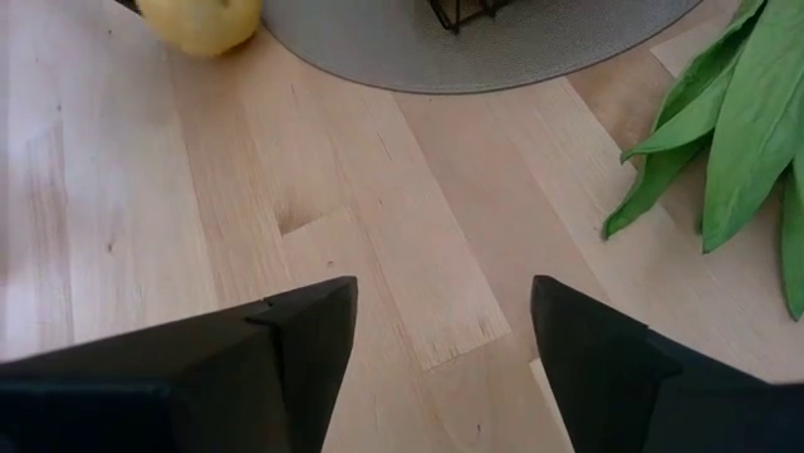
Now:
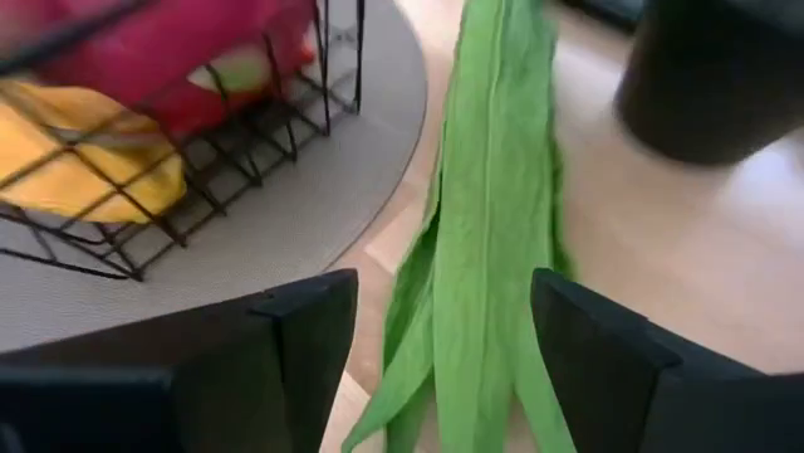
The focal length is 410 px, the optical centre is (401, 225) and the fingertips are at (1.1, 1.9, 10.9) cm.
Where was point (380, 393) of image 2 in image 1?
[652, 137]
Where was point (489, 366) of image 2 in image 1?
[778, 132]
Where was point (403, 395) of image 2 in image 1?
[678, 140]
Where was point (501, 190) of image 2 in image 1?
out of view
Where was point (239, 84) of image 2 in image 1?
out of view
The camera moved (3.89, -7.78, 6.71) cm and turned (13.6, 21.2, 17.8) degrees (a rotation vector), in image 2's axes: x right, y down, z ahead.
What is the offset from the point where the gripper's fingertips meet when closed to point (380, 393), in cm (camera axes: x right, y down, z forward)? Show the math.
Same point in image 1: (652, 137)
Lens distortion: small
Corrected for the turn = (652, 137) rotated by (-13.6, -21.2, -17.8) degrees = (454, 200)
Disparity in y = 200 − 393 = -193 px
Pixels from centre = 200 − 225 = -25 px
Depth = (focal length × move down − pixels from centre × move ahead) / disparity = (410 × (-7.78) − (-25) × 6.71) / (-193) = (-3189.8 − (-167.75)) / (-193) = -3022.05 / (-193) = 15.7 cm
Right of the camera = (x − centre x) × depth / focal length = (380 − 401) × 15.7 / 410 = -0.8 cm
Down from the camera = (y − centre y) × depth / focal length = (393 − 225) × 15.7 / 410 = 6.4 cm
Offset = (right, down, depth) − fingertips = (-0.8, 6.4, 15.7) − (1.1, 1.9, 10.9) = (-1.9, 4.5, 4.8) cm
Between the fingers? no
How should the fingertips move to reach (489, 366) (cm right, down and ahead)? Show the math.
Same point in image 1: (778, 132)
Lens distortion: small
Corrected for the turn = (778, 132) rotated by (-13.6, -21.2, -17.8) degrees = (534, 174)
Disparity in y = 174 − 366 = -192 px
Pixels from centre = 174 − 225 = -51 px
Depth = (focal length × move down − pixels from centre × move ahead) / disparity = (410 × (-7.78) − (-51) × 6.71) / (-192) = (-3189.8 − (-342.21)) / (-192) = -2847.59 / (-192) = 14.8 cm
Right of the camera = (x − centre x) × depth / focal length = (489 − 401) × 14.8 / 410 = 3.2 cm
Down from the camera = (y − centre y) × depth / focal length = (366 − 225) × 14.8 / 410 = 5.1 cm
Offset = (right, down, depth) − fingertips = (3.2, 5.1, 14.8) − (1.1, 1.9, 10.9) = (2.1, 3.2, 3.9) cm
Between the fingers? no
